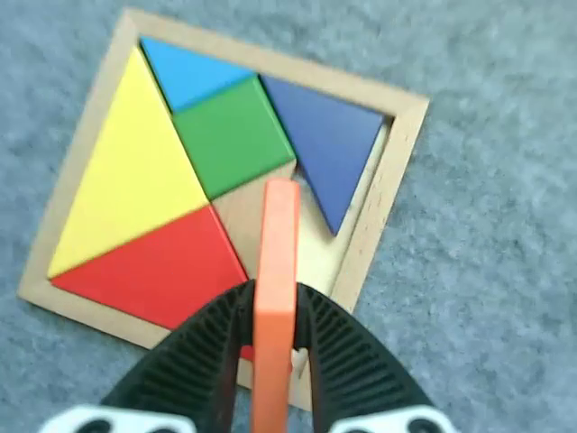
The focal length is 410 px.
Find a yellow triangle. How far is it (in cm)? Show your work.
Position in the image: (139, 184)
Opposite edges: (89, 161), (202, 205)
Apparent size = sqrt((202 - 89)^2 + (205 - 161)^2) = 121 px
Actual size: about 4.8 cm
Depth = focal length * actual size / apparent size = 410 * 4.8 / 121 = 16.3 cm
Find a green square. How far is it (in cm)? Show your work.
Position in the image: (233, 137)
Opposite edges: (190, 158), (275, 116)
Apparent size = sqrt((275 - 190)^2 + (158 - 116)^2) = 95 px
Actual size: about 3.6 cm
Depth = focal length * actual size / apparent size = 410 * 3.6 / 95 = 15.5 cm
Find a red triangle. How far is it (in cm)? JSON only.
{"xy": [159, 277], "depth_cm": 15.0}
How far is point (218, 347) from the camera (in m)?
0.10
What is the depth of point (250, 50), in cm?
15.2
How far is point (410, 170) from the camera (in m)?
0.15
